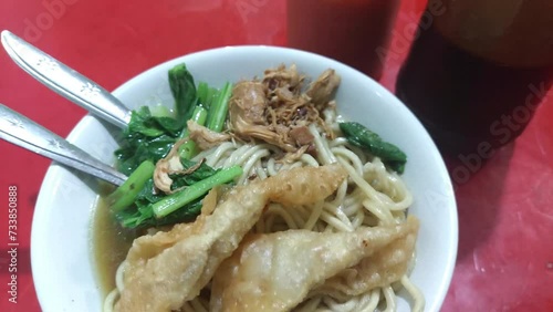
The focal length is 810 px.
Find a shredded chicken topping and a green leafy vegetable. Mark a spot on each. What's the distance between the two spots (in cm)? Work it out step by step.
Shredded chicken topping: at (281, 107), depth ≈ 36.9 cm
Green leafy vegetable: at (157, 146), depth ≈ 36.8 cm
Difference in the image plane ≈ 5.9 cm
Depth difference = 36.9 - 36.8 = 0.1 cm
Distance = sqrt(difference in the image plane^2 + depth difference^2) = sqrt(5.9^2 + 0.1^2) = 5.9 cm
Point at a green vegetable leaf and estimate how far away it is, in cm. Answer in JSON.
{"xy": [375, 145], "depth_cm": 35.9}
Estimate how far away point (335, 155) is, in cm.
36.8
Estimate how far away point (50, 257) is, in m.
0.329
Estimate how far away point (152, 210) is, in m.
0.342
